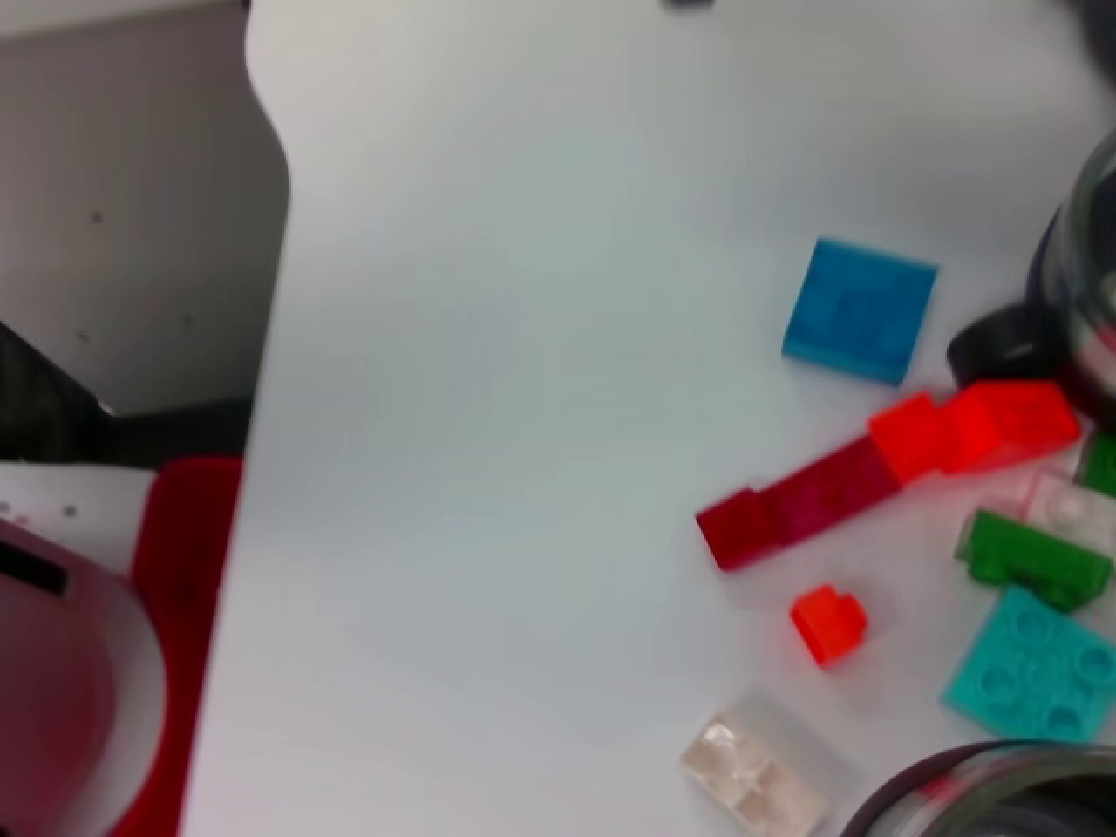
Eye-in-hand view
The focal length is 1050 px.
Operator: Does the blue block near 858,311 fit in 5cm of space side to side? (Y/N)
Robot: Y.
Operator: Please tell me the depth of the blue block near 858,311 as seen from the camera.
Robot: 0.279m.
